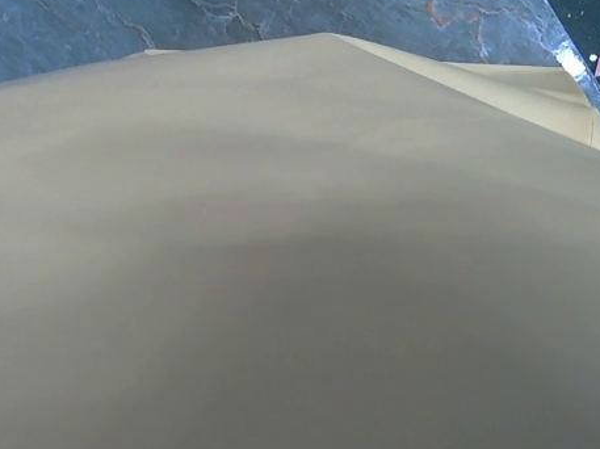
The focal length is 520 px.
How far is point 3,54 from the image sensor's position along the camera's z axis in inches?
11.86

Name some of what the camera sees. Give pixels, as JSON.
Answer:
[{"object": "bag wall", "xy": [244, 281]}]

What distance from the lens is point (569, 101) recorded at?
0.237 meters

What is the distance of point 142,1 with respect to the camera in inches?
10.37

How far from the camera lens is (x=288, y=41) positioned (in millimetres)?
237

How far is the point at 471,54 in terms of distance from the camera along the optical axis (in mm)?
236

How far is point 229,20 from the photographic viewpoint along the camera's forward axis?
25.7 cm

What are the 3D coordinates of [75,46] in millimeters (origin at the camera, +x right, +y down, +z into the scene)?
(-130, -103, 286)

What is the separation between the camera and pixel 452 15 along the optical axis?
230 mm

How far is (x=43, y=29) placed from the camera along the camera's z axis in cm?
28.6

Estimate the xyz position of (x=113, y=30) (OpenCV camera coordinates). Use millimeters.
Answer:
(-104, -108, 276)
